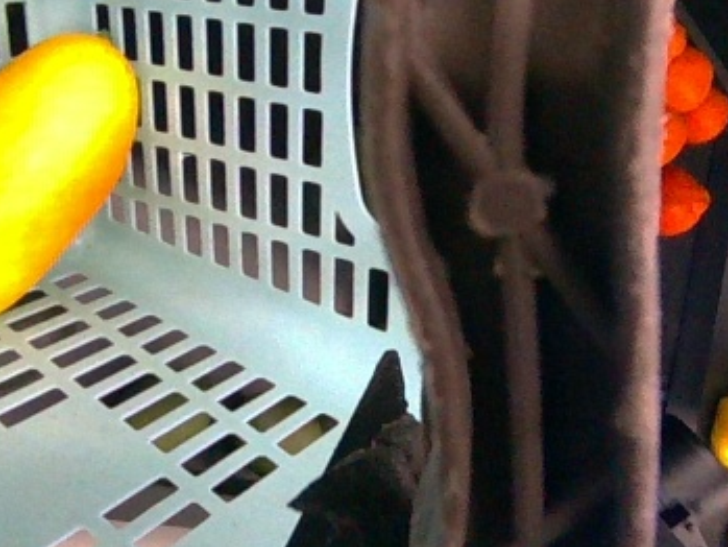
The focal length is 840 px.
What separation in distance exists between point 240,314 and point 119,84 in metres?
0.102

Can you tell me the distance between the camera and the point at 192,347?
32.1 cm

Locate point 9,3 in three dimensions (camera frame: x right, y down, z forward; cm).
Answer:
(-13.9, -10.6, 31.9)

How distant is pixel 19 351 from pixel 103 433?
0.180ft

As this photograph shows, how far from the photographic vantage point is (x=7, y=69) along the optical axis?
0.304 meters

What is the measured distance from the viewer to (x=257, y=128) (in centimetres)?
31.1

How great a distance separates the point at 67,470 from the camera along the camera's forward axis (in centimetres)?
26.9

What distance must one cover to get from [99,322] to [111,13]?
0.122 meters

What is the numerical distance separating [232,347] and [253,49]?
0.369 feet

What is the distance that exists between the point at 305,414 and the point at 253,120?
0.110 meters

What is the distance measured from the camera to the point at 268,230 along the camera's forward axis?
33.1cm

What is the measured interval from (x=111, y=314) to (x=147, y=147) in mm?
70

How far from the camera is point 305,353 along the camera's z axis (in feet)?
1.046

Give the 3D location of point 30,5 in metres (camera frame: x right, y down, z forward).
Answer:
(-0.134, -0.107, 0.327)

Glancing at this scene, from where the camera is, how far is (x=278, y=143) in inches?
12.24

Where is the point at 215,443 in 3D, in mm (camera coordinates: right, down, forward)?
(-49, 56, 284)

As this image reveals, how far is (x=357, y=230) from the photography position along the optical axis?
304 mm

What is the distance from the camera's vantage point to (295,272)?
0.333m
